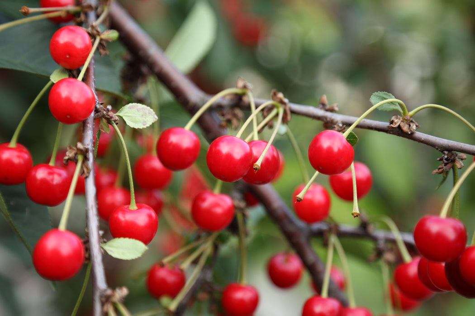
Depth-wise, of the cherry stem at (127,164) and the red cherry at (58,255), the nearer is the red cherry.
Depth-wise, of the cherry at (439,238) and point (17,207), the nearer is the cherry at (439,238).
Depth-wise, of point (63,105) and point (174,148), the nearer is point (63,105).
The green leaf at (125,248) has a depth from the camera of 19.3cm.
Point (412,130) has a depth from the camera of 20.4cm.
